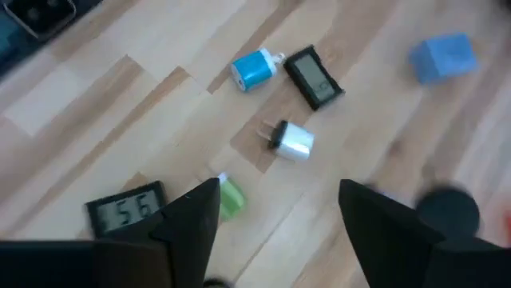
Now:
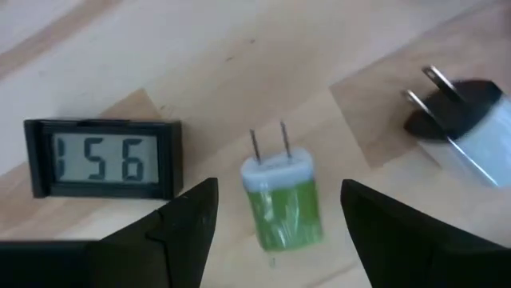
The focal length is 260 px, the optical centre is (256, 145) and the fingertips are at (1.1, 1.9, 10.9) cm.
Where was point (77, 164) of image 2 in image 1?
[114, 219]
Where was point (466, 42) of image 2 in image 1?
[278, 106]
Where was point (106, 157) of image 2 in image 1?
[129, 209]
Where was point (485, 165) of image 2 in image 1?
[296, 149]
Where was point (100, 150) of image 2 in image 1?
[125, 207]
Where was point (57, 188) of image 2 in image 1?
[103, 237]
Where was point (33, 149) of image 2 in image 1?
[88, 218]
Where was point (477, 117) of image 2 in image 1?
[283, 132]
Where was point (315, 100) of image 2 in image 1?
[223, 150]
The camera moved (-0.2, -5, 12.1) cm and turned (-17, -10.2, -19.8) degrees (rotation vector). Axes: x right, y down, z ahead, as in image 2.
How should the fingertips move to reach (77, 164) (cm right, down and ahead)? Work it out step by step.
Same point in image 1: (114, 219)
Lens distortion: small
With the camera's turn undone = (114, 219) rotated by (17, 10.2, 19.8) degrees = (168, 99)
Disparity in x = 168 - 77 = 91 px
Pixels from centre = 168 - 256 = -88 px
Depth = (focal length * move right - pixels from centre * move ahead) / disparity = (260 * (-0.2) - (-88) * 12.1) / 91 = (-52 - (-1064.8)) / 91 = 1012.8 / 91 = 11.1 cm
Right of the camera = (x - centre x) * depth / focal length = (77 - 256) * 11.1 / 260 = -7.6 cm
Down from the camera = (y - centre y) * depth / focal length = (164 - 145) * 11.1 / 260 = 0.8 cm
Offset = (right, down, depth) - fingertips = (-7.6, 0.8, 11.1) - (1.1, 1.9, 10.9) = (-8.7, -1.1, 0.2) cm
Would the fingertips close on that exact spot? no
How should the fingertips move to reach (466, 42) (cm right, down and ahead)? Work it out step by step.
Same point in image 1: (278, 106)
Lens distortion: small
With the camera's turn undone = (278, 106) rotated by (17, 10.2, 19.8) degrees = (358, 39)
Disparity in x = 358 - 466 = -108 px
Pixels from centre = 358 - 256 = 102 px
Depth = (focal length * move right - pixels from centre * move ahead) / disparity = (260 * (-0.2) - 102 * 12.1) / (-108) = (-52 - 1234.2) / (-108) = -1286.2 / (-108) = 11.9 cm
Right of the camera: about 9.8 cm
Down from the camera: about -4.8 cm
Offset = (right, down, depth) - fingertips = (9.8, -4.8, 11.9) - (1.1, 1.9, 10.9) = (8.7, -6.7, 1.0) cm
Would the fingertips close on that exact spot? no
